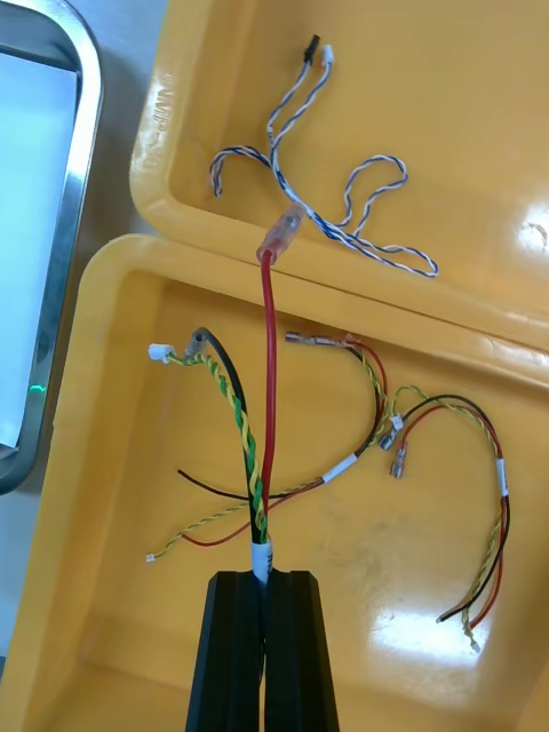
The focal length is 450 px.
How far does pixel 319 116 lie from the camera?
233 millimetres

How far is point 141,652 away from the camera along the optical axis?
0.302 meters

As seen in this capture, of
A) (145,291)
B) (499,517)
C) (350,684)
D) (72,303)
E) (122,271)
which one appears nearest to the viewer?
(122,271)

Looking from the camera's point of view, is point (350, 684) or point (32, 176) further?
point (350, 684)

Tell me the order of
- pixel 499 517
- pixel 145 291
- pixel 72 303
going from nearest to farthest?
1. pixel 145 291
2. pixel 72 303
3. pixel 499 517

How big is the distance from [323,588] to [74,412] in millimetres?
193

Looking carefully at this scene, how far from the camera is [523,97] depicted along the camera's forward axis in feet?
0.750

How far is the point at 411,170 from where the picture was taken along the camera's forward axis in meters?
0.237

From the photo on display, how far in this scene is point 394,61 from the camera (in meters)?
0.227

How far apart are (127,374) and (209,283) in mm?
82

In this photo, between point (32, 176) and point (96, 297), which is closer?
point (96, 297)

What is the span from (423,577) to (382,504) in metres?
0.058

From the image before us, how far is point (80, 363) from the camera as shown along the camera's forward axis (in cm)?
19.6

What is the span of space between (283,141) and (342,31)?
60 mm

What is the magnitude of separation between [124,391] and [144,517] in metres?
0.090

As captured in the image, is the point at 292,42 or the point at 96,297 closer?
the point at 96,297

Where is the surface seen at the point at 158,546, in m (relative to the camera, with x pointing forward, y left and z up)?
(0.285, 0.067, -0.115)

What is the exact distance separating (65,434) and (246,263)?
0.111 metres

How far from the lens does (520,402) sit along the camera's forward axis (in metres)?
0.261

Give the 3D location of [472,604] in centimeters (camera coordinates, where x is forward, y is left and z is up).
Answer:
(28.7, -13.4, -15.4)

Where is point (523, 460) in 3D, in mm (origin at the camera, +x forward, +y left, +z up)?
(268, -155, -57)

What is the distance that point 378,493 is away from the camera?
0.899 ft

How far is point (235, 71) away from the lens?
230mm
